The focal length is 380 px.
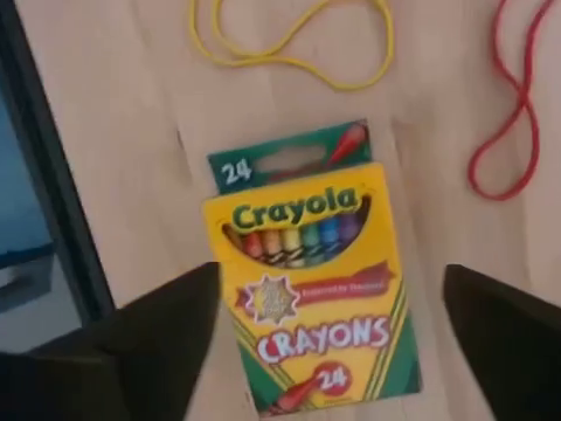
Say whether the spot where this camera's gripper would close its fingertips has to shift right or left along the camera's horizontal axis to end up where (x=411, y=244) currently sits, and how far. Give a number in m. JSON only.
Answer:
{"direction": "right", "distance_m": 0.042}

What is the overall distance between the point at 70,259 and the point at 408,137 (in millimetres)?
170

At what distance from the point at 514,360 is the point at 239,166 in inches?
5.07

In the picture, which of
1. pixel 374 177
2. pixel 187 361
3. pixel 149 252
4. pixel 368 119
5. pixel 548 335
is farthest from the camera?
pixel 149 252

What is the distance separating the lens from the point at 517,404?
0.238 ft

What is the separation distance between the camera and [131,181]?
0.592ft

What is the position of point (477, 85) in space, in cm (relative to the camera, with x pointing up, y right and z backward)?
(5.2, 8.3, -15.4)

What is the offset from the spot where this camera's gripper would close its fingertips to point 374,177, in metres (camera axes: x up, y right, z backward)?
(0.032, 0.017, -0.031)

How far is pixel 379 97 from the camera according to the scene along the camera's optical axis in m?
0.160

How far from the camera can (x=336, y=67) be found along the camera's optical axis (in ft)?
0.527

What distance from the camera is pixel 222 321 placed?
0.186 m

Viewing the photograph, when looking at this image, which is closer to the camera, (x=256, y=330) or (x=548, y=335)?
(x=548, y=335)

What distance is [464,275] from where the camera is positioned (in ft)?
0.308

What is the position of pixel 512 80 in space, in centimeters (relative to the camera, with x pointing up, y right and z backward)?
(5.5, 9.7, -15.2)

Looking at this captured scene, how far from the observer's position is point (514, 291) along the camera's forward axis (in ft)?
0.270

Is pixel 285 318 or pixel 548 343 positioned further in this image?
pixel 285 318

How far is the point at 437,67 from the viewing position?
15.5cm

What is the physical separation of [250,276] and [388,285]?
0.178 ft

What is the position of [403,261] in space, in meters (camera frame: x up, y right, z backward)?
(-0.023, 0.057, -0.170)

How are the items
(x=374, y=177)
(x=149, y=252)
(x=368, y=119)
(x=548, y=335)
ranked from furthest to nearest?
(x=149, y=252) → (x=368, y=119) → (x=374, y=177) → (x=548, y=335)

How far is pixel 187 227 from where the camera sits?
181mm

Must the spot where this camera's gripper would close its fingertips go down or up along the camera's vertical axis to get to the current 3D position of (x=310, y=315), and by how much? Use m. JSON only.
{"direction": "down", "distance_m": 0.022}

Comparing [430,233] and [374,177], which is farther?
[430,233]

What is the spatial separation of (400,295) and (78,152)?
15.7 cm

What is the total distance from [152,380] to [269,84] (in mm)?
130

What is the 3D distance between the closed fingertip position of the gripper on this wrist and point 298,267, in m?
0.042

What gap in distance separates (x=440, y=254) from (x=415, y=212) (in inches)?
0.90
